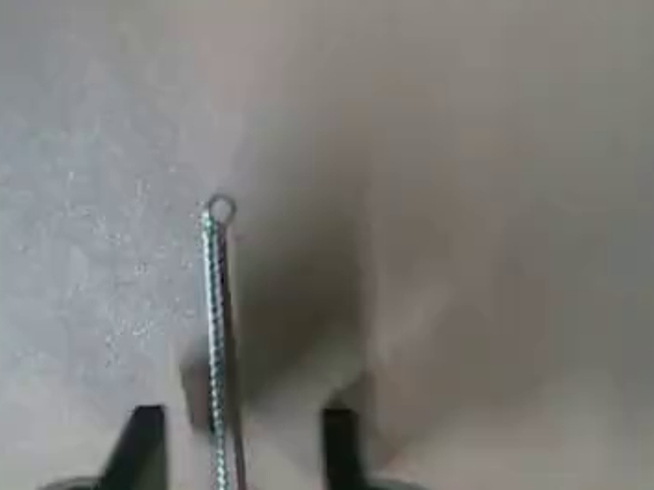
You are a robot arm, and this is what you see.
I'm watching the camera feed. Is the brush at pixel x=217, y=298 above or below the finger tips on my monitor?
Above
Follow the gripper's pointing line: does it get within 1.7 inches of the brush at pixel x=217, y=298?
Yes
